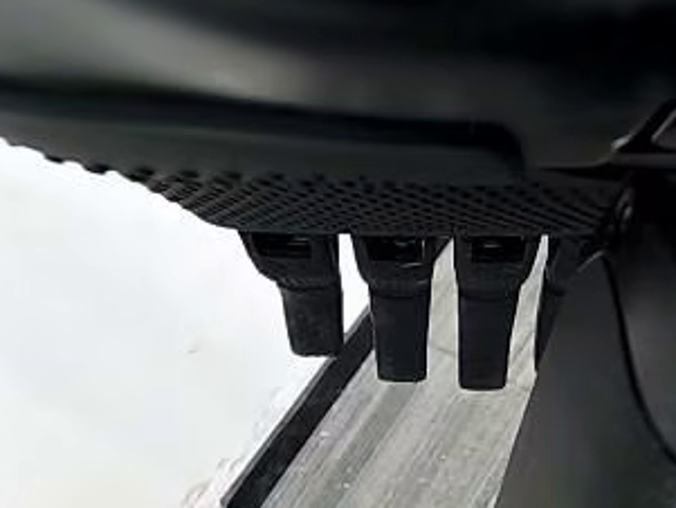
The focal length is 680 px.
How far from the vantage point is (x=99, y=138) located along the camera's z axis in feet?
0.224

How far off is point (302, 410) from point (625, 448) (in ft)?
2.427

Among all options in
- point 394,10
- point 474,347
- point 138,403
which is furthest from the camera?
point 138,403

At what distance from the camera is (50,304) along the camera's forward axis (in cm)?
54.7

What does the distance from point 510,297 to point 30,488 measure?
0.557 meters

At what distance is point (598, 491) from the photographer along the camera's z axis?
0.057 meters

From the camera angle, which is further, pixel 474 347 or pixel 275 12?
pixel 474 347

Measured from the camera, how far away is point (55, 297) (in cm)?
54.8

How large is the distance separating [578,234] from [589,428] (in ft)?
0.084

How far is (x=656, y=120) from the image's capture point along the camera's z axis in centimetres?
5.3

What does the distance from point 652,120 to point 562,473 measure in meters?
0.033

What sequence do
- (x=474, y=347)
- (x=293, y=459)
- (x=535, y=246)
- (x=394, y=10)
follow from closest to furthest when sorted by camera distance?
(x=394, y=10) → (x=535, y=246) → (x=474, y=347) → (x=293, y=459)

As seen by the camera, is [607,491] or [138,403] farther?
[138,403]

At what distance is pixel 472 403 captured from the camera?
0.701 metres

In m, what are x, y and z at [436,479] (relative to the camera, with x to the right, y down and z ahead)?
(0.099, 0.231, 0.672)

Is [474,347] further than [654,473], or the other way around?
[474,347]

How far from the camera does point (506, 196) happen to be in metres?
0.074

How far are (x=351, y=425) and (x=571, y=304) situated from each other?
713mm

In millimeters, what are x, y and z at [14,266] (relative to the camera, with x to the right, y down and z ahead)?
(-218, 12, 523)

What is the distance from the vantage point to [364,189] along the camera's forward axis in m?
0.079

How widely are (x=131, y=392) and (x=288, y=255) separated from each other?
1.753 feet

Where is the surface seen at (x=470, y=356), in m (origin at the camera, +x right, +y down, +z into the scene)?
(0.031, 0.024, 0.158)

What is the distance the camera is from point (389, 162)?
64 mm
